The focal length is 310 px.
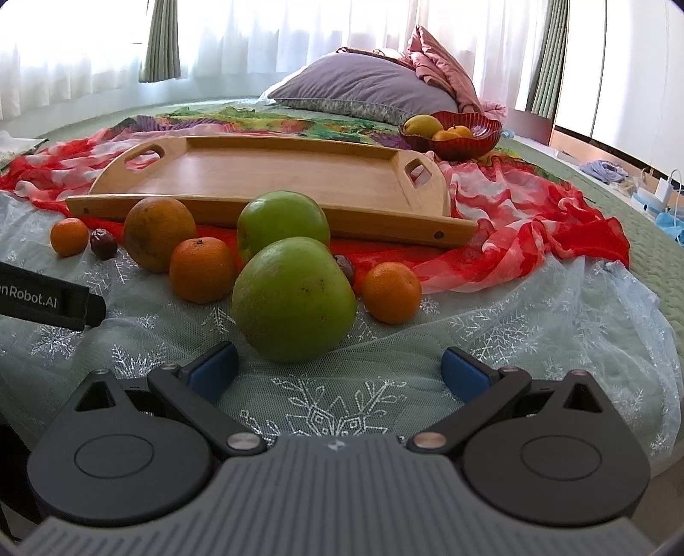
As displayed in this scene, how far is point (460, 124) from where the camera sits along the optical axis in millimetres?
638

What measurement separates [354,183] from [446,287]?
186mm

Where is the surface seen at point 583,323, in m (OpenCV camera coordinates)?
(0.175, 0.037, 0.176)

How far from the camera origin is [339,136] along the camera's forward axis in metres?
0.572

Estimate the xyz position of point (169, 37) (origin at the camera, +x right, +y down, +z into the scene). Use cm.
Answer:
(-93.9, -131.1, 123.4)

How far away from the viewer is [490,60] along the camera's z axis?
1.327m

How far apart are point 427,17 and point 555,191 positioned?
4.902ft

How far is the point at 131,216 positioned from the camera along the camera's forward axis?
0.174 m

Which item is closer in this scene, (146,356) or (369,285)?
(146,356)

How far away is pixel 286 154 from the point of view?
0.419m

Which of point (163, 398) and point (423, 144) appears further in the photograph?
point (423, 144)

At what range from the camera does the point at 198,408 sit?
0.066m

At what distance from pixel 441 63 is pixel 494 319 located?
1.189 metres

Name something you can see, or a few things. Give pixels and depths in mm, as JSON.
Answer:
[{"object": "big green apple", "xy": [294, 300], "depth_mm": 123}]

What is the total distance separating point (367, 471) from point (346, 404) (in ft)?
0.253

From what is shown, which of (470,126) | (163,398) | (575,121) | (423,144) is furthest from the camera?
(575,121)

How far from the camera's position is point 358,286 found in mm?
195

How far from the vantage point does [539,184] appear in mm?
450
